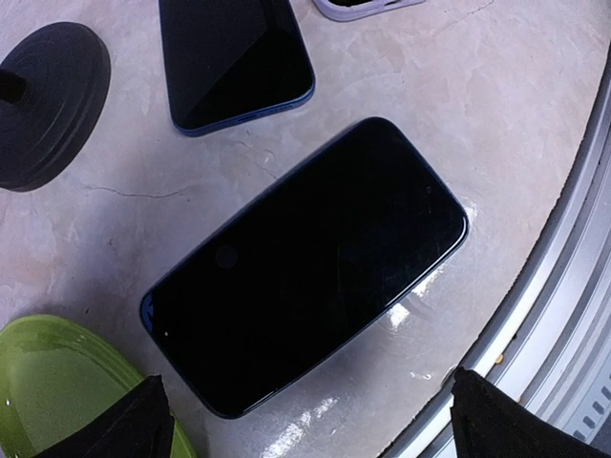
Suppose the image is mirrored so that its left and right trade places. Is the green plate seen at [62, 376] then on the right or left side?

right

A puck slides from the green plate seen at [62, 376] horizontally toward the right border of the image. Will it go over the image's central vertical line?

yes

